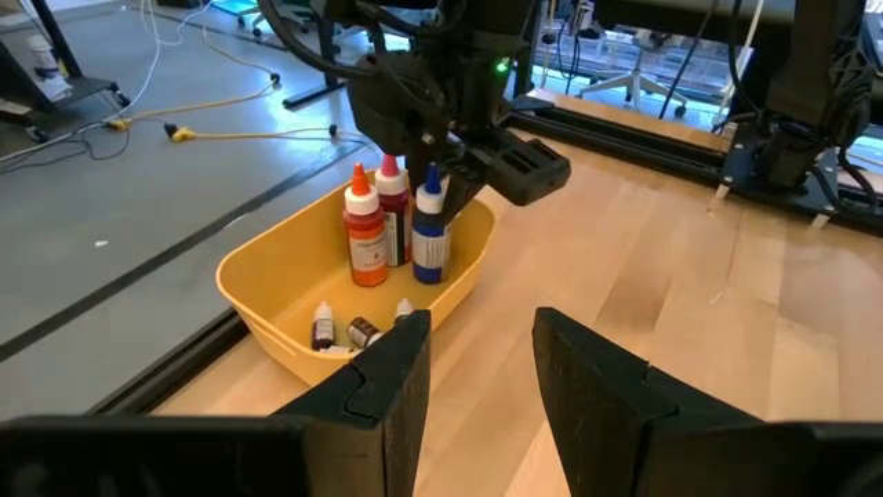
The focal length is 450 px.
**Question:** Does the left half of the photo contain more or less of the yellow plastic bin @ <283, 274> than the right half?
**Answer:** More.

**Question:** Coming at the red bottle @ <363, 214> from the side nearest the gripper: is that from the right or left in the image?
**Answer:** Right.

